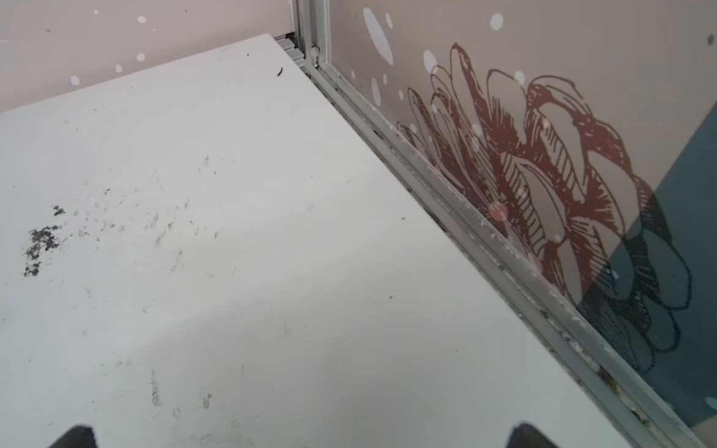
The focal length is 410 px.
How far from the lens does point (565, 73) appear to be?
0.26m

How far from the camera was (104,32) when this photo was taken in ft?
1.40

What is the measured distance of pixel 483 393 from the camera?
24.7 centimetres

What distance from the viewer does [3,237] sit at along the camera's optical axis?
11.74 inches

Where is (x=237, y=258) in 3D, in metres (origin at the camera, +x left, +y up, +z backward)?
(0.090, -0.023, -0.296)

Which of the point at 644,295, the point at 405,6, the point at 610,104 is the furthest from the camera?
the point at 405,6

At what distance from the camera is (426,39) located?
1.166ft

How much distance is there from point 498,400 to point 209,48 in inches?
18.70

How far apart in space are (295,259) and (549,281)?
198 millimetres

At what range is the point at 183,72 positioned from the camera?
45.3cm

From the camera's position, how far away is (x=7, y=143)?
369mm

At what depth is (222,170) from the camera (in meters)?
0.35

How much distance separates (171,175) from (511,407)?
0.30 m

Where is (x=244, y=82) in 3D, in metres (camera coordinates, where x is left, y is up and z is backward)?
(0.127, 0.147, -0.439)

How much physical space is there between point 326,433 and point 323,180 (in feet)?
0.61

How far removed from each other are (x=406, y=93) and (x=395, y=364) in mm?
257

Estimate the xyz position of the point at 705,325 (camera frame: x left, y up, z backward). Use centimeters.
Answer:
(-18.2, -5.0, -25.1)

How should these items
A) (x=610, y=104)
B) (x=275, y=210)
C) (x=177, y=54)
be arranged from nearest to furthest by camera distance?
(x=610, y=104) < (x=275, y=210) < (x=177, y=54)

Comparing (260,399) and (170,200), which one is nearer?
(260,399)

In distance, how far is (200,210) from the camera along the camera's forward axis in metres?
0.32

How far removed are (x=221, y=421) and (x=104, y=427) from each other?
0.221 ft

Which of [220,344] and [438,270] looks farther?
[438,270]

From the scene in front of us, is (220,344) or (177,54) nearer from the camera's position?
(220,344)
